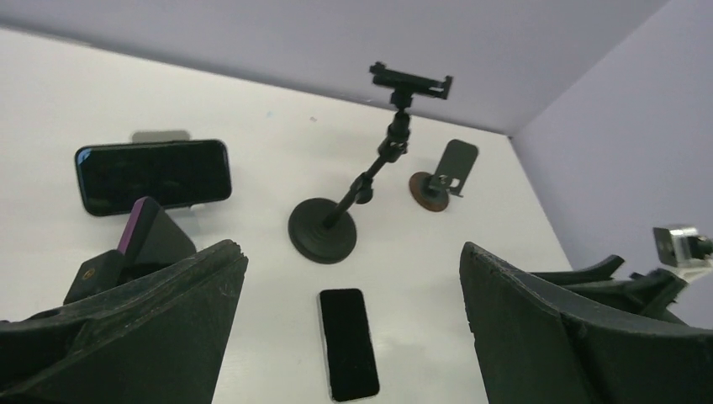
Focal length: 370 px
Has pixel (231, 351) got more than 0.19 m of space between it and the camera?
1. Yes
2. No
1. Yes
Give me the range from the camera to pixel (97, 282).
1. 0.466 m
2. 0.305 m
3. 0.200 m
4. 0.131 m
3. 0.200 m
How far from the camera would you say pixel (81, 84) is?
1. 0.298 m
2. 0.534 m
2. 0.534 m
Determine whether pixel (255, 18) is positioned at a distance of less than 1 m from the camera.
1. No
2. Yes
2. Yes
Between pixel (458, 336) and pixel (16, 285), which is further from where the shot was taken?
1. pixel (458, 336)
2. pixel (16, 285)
1. pixel (458, 336)
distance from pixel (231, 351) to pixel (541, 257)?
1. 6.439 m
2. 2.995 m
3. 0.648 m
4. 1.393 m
3. 0.648 m
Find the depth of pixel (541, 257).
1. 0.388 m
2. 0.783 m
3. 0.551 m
2. 0.783 m
